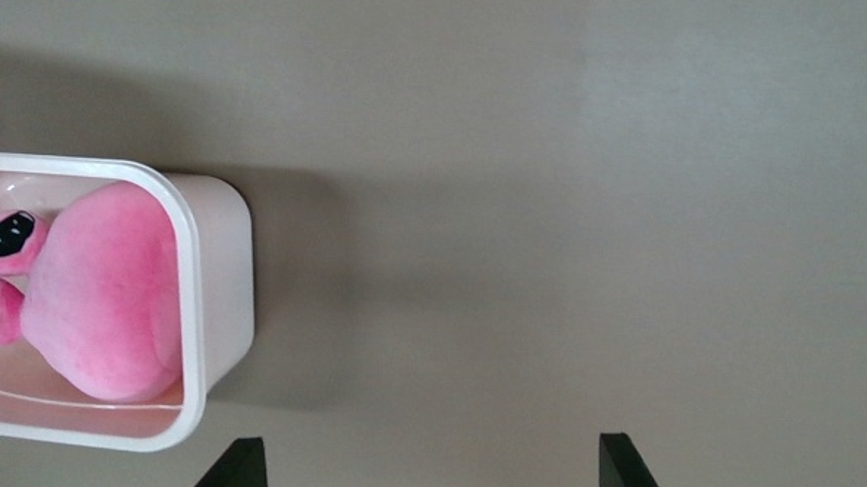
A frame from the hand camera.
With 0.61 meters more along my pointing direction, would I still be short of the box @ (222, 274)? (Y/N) N.
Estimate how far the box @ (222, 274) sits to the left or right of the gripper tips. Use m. 0.199 meters left.
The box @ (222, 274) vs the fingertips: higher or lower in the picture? Higher.
